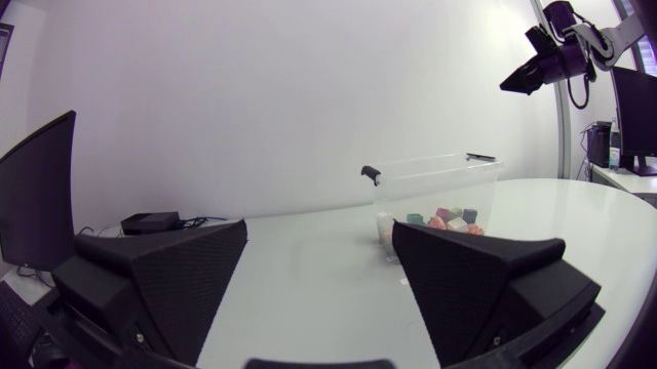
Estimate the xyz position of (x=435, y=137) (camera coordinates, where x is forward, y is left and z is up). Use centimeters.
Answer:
(79.2, -43.9, 11.0)

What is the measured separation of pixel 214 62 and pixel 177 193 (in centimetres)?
51.4

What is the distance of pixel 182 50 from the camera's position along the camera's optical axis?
69.8 centimetres

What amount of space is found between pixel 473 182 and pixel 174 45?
1.047 m

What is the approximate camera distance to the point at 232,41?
706 millimetres

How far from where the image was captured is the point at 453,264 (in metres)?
0.060

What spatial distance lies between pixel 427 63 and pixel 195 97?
867 millimetres

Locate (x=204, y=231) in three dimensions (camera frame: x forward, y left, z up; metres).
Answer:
(0.074, 0.041, -0.023)

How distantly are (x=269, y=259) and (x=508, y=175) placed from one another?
3.529ft

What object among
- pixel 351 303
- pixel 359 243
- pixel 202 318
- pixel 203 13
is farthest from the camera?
pixel 203 13

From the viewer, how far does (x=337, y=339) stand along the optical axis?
24.4 cm

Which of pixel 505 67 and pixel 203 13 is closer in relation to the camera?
pixel 203 13

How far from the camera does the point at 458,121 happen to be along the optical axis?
0.785m

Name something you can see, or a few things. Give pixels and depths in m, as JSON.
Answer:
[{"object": "bricks", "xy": [436, 220], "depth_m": 0.380}, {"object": "container", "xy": [436, 185], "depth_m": 0.351}]

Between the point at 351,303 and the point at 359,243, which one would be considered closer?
the point at 351,303

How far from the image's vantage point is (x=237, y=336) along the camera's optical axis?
25.3 centimetres

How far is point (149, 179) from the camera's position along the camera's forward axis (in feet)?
2.514

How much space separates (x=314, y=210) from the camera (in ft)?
2.655
